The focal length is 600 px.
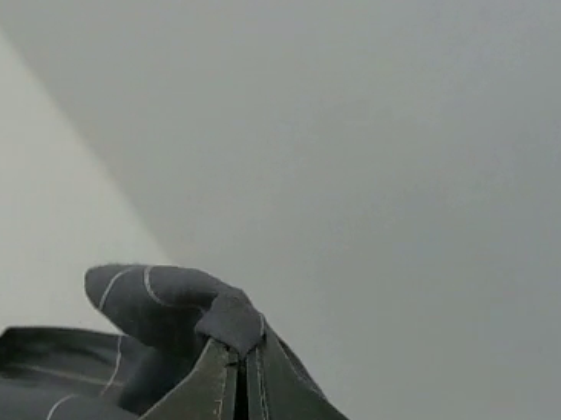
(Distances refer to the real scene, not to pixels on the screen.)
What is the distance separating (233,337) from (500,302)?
0.459 meters

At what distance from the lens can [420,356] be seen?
634mm

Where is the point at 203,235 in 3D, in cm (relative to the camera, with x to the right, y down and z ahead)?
(-10.0, 3.3, 77.4)

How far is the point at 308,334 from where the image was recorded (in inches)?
29.06

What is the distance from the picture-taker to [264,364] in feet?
0.370

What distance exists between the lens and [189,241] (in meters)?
0.805

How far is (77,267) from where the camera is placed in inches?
31.92

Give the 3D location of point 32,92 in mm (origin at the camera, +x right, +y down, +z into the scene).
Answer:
(-345, -163, 832)

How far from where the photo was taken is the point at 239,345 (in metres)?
0.125

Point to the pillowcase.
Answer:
(170, 311)

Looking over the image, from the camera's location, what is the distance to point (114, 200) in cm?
84.7

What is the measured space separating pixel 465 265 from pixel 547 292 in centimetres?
7.1

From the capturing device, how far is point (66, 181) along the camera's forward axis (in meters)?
0.827
